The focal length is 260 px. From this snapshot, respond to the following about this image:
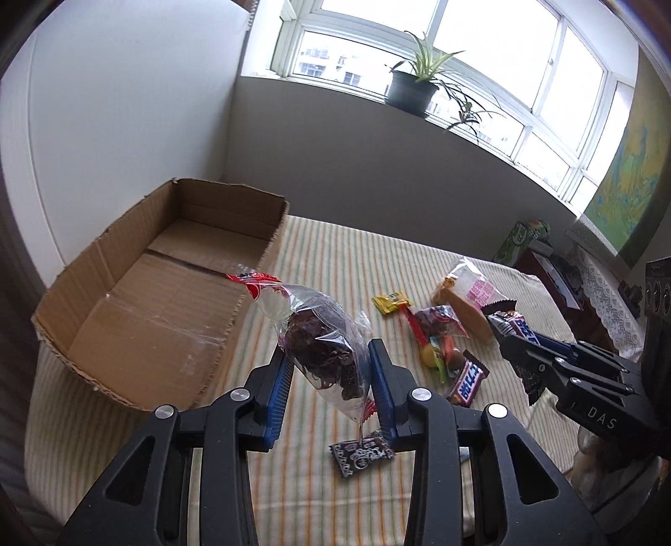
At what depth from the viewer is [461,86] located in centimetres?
105.1

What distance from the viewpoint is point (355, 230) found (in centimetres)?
38.9

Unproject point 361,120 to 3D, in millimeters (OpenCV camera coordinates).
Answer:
(84, -436, 614)

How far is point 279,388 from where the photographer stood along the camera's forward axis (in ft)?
0.27

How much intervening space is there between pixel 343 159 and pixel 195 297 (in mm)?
616

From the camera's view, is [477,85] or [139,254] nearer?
[139,254]

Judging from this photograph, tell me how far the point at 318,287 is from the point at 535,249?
38.05 inches

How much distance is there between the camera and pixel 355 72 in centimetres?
106.3

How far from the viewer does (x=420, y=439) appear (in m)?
0.06

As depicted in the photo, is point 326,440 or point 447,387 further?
point 447,387

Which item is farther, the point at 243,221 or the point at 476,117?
the point at 476,117

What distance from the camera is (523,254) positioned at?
2.625ft

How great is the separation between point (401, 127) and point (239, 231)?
58.0 cm

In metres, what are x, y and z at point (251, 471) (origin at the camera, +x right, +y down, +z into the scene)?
(-0.055, 0.134, 0.137)

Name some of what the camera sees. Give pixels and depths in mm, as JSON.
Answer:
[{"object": "open cardboard box", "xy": [139, 319], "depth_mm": 188}]

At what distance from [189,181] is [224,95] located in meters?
0.41

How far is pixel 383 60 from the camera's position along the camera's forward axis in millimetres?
1004

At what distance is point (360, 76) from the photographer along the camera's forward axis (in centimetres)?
108.2
